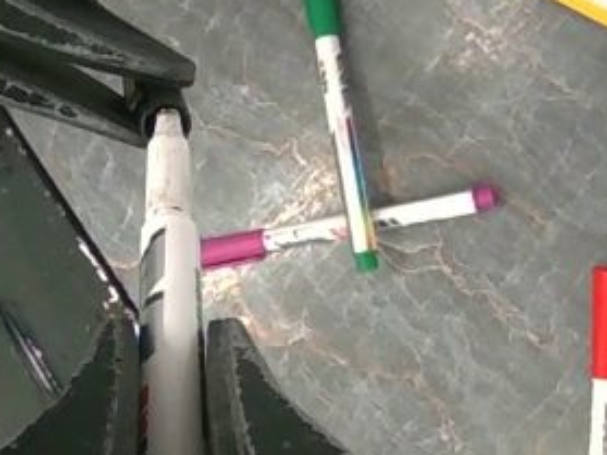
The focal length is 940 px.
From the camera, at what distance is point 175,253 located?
5.98 inches

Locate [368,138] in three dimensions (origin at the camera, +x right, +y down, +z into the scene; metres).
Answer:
(0.026, -0.038, 0.408)

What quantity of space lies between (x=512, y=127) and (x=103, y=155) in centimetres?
19.5

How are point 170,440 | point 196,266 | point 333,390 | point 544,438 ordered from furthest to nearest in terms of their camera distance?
point 333,390 → point 544,438 → point 196,266 → point 170,440

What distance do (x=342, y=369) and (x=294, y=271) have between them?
0.156 ft

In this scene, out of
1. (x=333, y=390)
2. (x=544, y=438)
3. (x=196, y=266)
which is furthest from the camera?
(x=333, y=390)

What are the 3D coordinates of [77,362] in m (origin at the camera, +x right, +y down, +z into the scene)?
(-0.115, 0.068, 0.465)

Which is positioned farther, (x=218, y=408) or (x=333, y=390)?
(x=333, y=390)

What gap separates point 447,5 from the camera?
0.39 metres

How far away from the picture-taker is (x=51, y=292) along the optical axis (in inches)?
18.47

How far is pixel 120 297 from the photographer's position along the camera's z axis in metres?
0.46

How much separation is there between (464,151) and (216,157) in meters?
0.11

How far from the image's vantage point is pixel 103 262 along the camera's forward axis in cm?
46.2

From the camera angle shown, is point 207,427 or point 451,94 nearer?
point 207,427

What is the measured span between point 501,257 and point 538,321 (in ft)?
0.09

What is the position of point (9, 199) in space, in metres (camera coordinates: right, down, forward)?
(-0.154, -0.015, 0.478)

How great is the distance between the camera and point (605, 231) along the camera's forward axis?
1.226ft

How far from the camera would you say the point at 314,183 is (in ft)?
1.37

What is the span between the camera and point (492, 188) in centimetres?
38.6

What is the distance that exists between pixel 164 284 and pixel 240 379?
1.59 inches

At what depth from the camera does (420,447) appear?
40.2cm

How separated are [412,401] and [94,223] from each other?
6.97 inches

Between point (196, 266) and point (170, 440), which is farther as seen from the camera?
point (196, 266)
